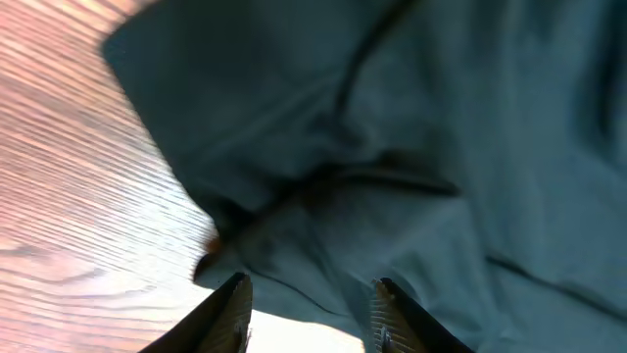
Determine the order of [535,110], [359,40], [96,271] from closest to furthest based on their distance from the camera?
[359,40] → [535,110] → [96,271]

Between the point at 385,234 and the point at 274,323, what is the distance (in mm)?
102

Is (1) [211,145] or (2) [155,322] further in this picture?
(2) [155,322]

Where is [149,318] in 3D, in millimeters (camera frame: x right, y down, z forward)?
(-108, 92, 206)

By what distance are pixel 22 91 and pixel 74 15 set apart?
0.045m

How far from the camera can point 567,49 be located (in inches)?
6.13

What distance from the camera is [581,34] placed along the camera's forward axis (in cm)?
15.3

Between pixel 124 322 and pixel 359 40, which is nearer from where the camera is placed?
pixel 359 40

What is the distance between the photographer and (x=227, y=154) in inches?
6.48

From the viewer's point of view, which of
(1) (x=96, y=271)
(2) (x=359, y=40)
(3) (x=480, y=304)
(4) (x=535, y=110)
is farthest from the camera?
(3) (x=480, y=304)

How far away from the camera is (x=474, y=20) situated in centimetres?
14.6

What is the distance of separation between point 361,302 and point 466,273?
0.229ft

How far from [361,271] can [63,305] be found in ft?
0.610

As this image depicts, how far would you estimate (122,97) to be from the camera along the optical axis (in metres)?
0.150

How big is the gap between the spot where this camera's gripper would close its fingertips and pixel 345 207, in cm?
8.2

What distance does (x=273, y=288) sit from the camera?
0.614ft

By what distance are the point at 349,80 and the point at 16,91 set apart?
0.507 feet

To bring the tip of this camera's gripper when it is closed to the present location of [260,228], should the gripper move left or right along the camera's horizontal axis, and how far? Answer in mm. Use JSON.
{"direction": "left", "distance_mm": 29}

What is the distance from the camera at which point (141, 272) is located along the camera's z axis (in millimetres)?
191

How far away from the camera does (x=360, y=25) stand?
0.144m

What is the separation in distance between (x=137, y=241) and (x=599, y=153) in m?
0.270

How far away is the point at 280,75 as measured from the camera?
15.1 centimetres

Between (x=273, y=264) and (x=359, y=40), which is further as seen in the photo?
(x=273, y=264)

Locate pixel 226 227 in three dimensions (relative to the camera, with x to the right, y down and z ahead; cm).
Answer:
(-5.0, 2.9, 18.2)

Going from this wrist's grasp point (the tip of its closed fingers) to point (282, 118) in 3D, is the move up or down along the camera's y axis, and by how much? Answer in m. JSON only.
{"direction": "up", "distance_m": 0.063}

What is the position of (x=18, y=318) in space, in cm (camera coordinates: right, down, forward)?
(-18.6, 8.8, 19.8)

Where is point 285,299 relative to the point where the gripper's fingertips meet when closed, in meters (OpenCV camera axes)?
(-0.017, 0.041, 0.098)
